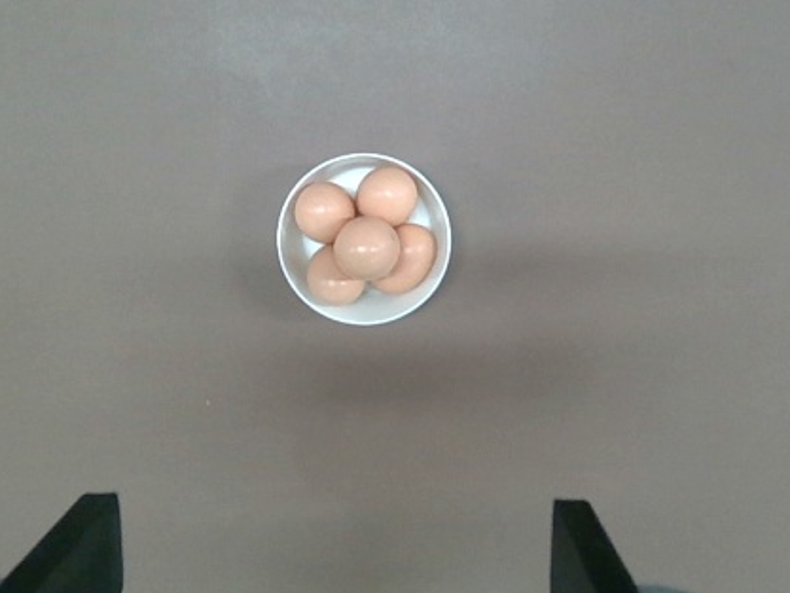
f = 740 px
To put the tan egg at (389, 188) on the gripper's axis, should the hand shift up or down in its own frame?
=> up
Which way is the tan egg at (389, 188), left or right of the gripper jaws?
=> right
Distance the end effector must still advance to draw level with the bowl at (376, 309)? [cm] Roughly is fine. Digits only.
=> 36
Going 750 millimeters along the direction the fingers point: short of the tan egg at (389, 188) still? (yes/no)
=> No.
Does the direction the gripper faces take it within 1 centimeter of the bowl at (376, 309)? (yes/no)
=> No.
